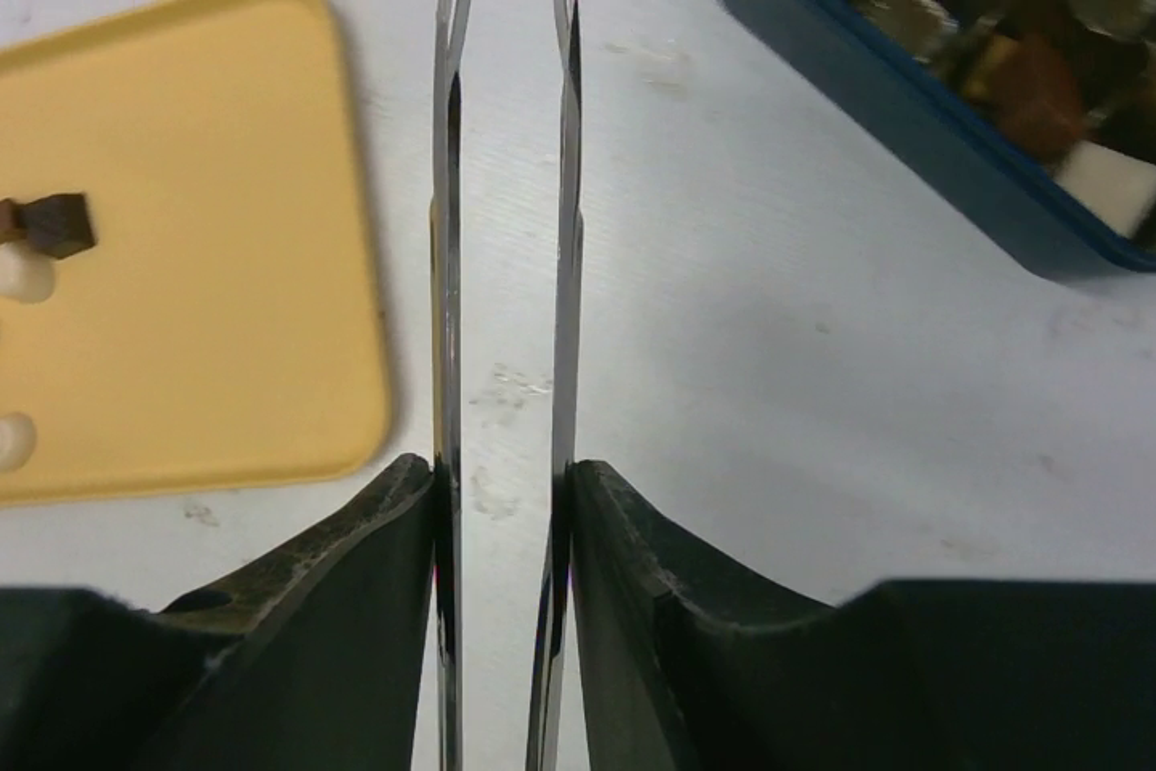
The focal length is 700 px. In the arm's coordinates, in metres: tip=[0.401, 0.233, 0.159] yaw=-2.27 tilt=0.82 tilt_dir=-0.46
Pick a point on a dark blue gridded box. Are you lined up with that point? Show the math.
Dark blue gridded box: pixel (862, 71)
Spot straight below the gripper: (594, 400)
Offset right in the picture ≈ 0.091 m
Offset up in the picture ≈ 0.112 m
Picture right, in the arm's axes = (cos(yaw), sin(yaw)) = (cos(-2.27), sin(-2.27)) = (-0.644, -0.765)
Picture up, in the arm's axes = (-sin(yaw), cos(yaw)) = (0.765, -0.644)
Move = offset right · picture right + offset up · picture up = 0.091 · (-0.644, -0.765) + 0.112 · (0.765, -0.644) = (0.027, -0.142) m
Target = tip + move = (0.401, 0.233) + (0.027, -0.142) = (0.428, 0.091) m
Length of the move = √(0.027² + (-0.142)²) = 0.145 m
Lined up (within 0.02 m)? 0.145 ≥ 0.02, so no
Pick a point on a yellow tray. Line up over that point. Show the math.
Yellow tray: pixel (191, 370)
Spot straight below the gripper: (594, 400)
Offset right in the picture ≈ -0.193 m
Offset up in the picture ≈ 0.010 m
Picture right, in the arm's axes = (cos(yaw), sin(yaw)) = (cos(-2.27), sin(-2.27)) = (-0.644, -0.765)
Picture up, in the arm's axes = (-sin(yaw), cos(yaw)) = (0.765, -0.644)
Move = offset right · picture right + offset up · picture up = -0.193 · (-0.644, -0.765) + 0.010 · (0.765, -0.644) = (0.132, 0.141) m
Target = tip + move = (0.401, 0.233) + (0.132, 0.141) = (0.533, 0.374) m
Length of the move = √(0.132² + 0.141²) = 0.193 m
Lined up before moving (within 0.02 m)? 0.193 ≥ 0.02, so no
